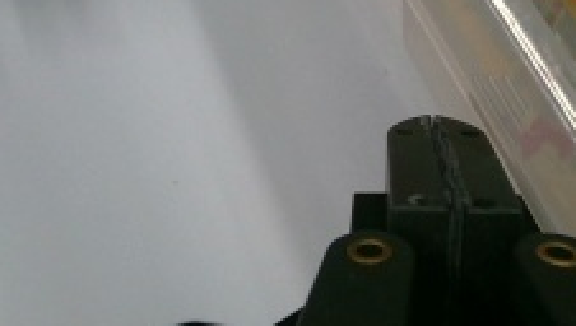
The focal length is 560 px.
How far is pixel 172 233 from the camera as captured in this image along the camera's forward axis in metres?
0.296

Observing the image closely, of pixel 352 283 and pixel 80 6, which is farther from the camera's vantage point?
pixel 80 6

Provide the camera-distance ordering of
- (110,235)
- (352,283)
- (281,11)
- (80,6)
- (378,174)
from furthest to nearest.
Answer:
1. (80,6)
2. (281,11)
3. (110,235)
4. (378,174)
5. (352,283)

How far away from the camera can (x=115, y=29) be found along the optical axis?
34.3cm

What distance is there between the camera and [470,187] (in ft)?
0.271

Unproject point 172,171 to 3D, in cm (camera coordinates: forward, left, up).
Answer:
(30.6, 5.9, -0.4)

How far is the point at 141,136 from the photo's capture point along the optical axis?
31.7cm

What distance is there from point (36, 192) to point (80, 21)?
105 mm

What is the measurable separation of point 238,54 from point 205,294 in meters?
0.131

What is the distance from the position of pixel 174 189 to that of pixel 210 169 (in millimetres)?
21

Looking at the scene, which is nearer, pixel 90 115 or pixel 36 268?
pixel 36 268

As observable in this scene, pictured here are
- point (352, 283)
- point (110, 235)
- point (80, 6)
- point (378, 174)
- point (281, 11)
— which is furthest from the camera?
point (80, 6)

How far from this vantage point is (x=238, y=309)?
27.6 centimetres

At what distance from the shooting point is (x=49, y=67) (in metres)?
0.343

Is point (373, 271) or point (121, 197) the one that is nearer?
point (373, 271)

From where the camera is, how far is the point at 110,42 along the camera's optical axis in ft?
1.120

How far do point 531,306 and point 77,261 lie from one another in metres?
0.274

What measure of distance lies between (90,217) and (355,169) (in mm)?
139

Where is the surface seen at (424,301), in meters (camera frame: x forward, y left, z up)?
(0.080, -0.020, -0.020)

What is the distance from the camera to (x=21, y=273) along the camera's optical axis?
0.306 m

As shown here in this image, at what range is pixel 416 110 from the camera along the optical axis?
28.7cm

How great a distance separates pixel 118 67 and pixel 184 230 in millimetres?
107

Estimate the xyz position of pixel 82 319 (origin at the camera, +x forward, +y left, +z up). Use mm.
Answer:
(291, 96, -74)
